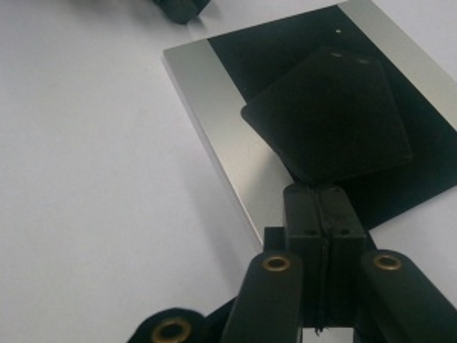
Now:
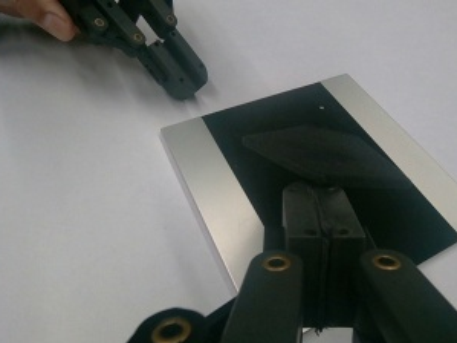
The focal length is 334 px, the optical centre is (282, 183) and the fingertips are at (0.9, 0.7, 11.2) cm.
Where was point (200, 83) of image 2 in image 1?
[202, 3]
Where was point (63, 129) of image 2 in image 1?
[56, 52]
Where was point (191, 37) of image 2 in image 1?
out of view
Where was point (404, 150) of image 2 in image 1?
[428, 77]
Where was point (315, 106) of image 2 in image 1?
[331, 29]
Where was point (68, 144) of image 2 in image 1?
[62, 68]
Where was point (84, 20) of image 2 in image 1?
out of view
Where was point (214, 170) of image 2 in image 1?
[223, 97]
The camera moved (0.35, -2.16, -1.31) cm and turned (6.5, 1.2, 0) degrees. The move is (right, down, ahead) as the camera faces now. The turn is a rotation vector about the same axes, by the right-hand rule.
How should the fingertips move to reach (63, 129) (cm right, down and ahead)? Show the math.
Match in image 1: (56, 52)
Lens distortion: small
Without the rotation = (56, 52) rotated by (-6.5, -1.2, 0) degrees = (54, 93)
Shift in y = 93 - 129 = -36 px
Pixels from centre = 93 - 183 = -90 px
Depth = (focal length × move down - pixels from centre × move ahead) / shift = (334 × (-2.16) - (-90) × (-1.31)) / (-36) = (-721.44 - 117.9) / (-36) = -839.34 / (-36) = 23.3 cm
Right of the camera = (x - centre x) × depth / focal length = (63 - 282) × 23.3 / 334 = -15.3 cm
Down from the camera = (y - centre y) × depth / focal length = (129 - 183) × 23.3 / 334 = -3.8 cm
From the fingertips = (right, down, depth) - fingertips = (-15.3, -3.8, 23.3) - (0.9, 0.7, 11.2) = (-16.2, -4.5, 12.1) cm
Would the fingertips close on that exact spot? no
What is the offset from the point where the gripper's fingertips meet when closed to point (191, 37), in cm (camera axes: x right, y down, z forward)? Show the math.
Match in image 1: out of view, so can't triangulate
Depth by eye ≈ 29.8 cm
Right of the camera = (x - centre x) × depth / focal length = (191 - 282) × 29.8 / 334 = -8.1 cm
Down from the camera = (y - centre y) × depth / focal length = (37 - 183) × 29.8 / 334 = -13.0 cm
From the fingertips = (right, down, depth) - fingertips = (-8.1, -13.0, 29.8) - (0.9, 0.7, 11.2) = (-9.0, -13.7, 18.6) cm
Would the fingertips close on that exact spot? no
